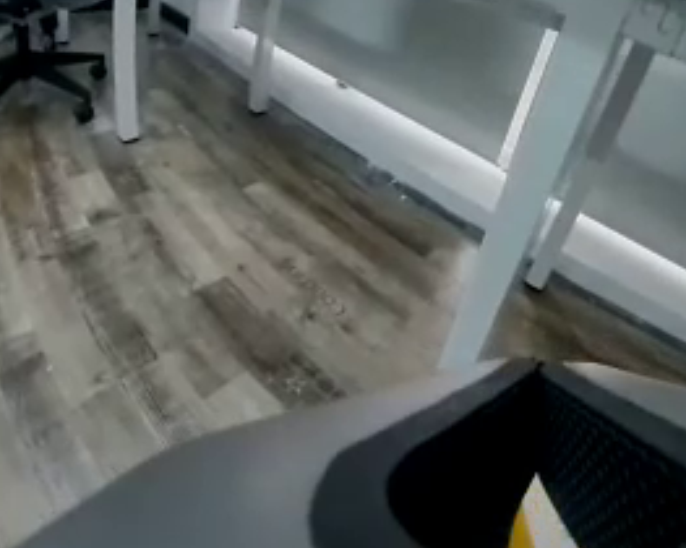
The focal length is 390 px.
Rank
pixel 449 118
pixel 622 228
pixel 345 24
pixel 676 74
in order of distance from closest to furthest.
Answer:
pixel 676 74
pixel 622 228
pixel 449 118
pixel 345 24

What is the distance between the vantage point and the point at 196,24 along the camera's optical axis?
1.972m

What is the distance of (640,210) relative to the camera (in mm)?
924

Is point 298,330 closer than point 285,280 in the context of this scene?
Yes

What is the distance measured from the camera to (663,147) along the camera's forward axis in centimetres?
79.1

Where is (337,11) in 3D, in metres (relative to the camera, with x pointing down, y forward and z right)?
(-1.062, 1.493, -0.104)

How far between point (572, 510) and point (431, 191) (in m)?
1.183

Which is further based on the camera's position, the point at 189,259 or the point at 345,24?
the point at 345,24

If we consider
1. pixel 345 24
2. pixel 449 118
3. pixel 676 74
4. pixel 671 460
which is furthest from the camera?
pixel 345 24

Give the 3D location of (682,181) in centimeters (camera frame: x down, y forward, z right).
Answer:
(-22.1, 79.3, 91.4)

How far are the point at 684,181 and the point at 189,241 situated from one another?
1302mm

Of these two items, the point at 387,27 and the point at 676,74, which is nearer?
the point at 676,74

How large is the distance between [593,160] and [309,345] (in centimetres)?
69.7

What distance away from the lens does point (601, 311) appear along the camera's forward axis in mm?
890

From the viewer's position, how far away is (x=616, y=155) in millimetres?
905

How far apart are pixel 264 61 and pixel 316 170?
482 mm

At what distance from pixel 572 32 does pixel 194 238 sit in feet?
3.046

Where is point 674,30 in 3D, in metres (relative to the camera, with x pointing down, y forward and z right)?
(-0.182, 0.184, 0.236)

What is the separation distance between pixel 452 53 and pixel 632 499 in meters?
1.403

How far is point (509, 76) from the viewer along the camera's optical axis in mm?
1069

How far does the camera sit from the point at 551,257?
2.878ft

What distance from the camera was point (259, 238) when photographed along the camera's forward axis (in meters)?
1.023

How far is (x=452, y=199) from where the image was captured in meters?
1.161
